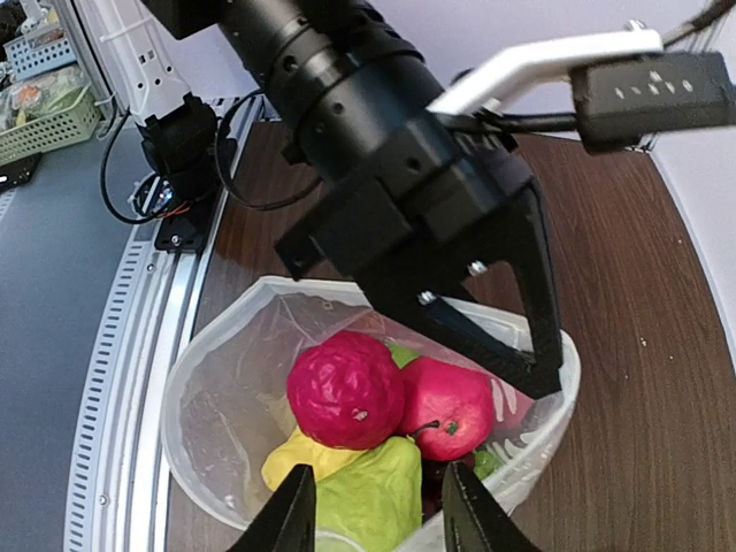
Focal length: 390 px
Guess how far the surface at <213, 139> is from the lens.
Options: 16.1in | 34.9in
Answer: 16.1in
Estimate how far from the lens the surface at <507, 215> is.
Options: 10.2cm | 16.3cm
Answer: 10.2cm
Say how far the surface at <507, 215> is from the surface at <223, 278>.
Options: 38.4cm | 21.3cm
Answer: 38.4cm
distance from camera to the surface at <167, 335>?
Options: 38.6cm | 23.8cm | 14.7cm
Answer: 38.6cm
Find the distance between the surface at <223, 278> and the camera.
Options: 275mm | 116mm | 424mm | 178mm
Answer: 424mm
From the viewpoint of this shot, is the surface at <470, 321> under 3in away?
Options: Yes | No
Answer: No
